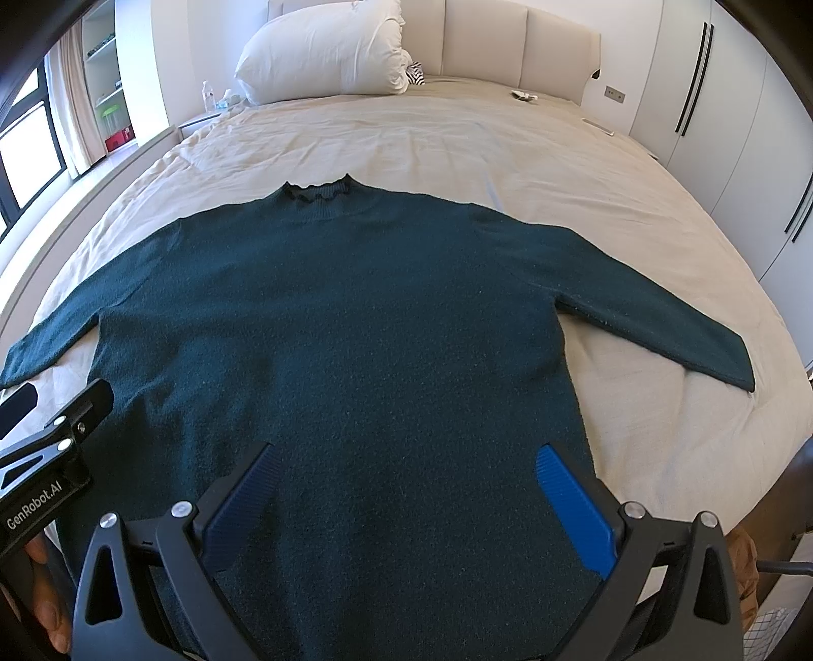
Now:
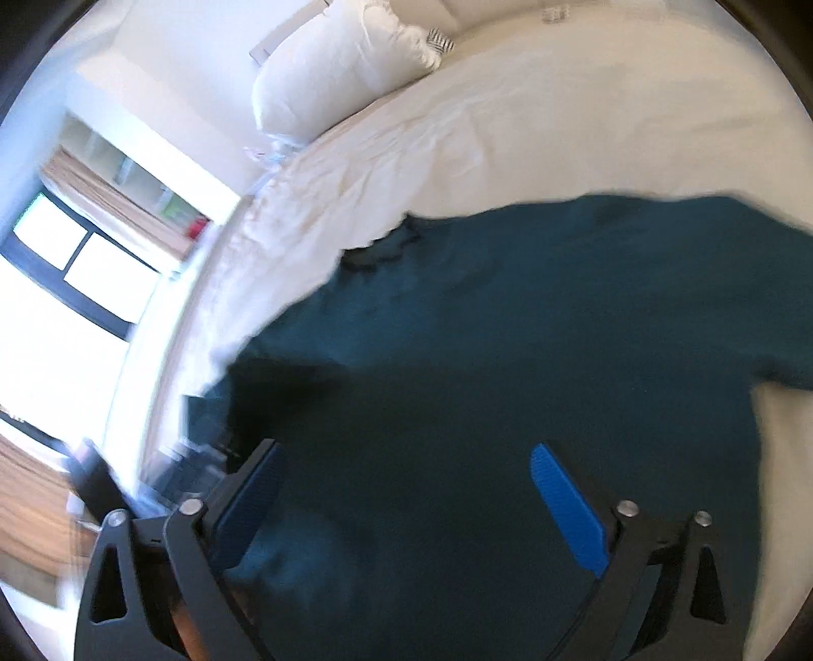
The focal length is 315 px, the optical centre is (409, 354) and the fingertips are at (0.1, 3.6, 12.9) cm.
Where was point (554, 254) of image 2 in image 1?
[440, 223]
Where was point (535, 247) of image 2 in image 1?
[429, 217]
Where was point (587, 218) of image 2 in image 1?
[467, 214]
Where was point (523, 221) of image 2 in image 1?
[425, 205]
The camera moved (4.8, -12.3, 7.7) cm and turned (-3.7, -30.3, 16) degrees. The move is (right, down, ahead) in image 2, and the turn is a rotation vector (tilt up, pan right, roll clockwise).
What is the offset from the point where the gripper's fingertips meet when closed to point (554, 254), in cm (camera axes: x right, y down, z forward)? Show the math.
Match in image 1: (440, 223)
Lens distortion: large, but it mostly cancels out here
Corrected for the turn = (440, 223) rotated by (3.7, 30.3, -16) degrees = (584, 140)
Parallax in y = 140 - 254 = -114 px
Pixels from centre = 140 - 354 = -214 px
Depth = (focal length * move down - pixels from centre * move ahead) / parallax = (315 * (-12.3) - (-214) * 7.7) / (-114) = (-3874.5 - (-1647.8)) / (-114) = -2226.7 / (-114) = 19.5 cm
Right of the camera ~ 10.1 cm
Down from the camera ~ -6.9 cm
From the fingertips = (right, down, depth) - fingertips = (10.1, -6.9, 19.5) - (0.1, 3.6, 12.9) = (10.0, -10.5, 6.6) cm
Between the fingers? no
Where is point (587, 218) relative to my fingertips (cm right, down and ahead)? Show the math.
Match in image 1: (467, 214)
Lens distortion: large, but it mostly cancels out here
Corrected for the turn = (467, 214) rotated by (3.7, 30.3, -16) degrees = (619, 108)
Parallax in y = 108 - 218 = -110 px
Pixels from centre = 108 - 354 = -246 px
Depth = (focal length * move down - pixels from centre * move ahead) / parallax = (315 * (-12.3) - (-246) * 7.7) / (-110) = (-3874.5 - (-1894.2)) / (-110) = -1980.3 / (-110) = 18.0 cm
Right of the camera ~ 12.5 cm
Down from the camera ~ -9.5 cm
From the fingertips = (right, down, depth) - fingertips = (12.5, -9.5, 18.0) - (0.1, 3.6, 12.9) = (12.4, -13.1, 5.1) cm
Between the fingers? no
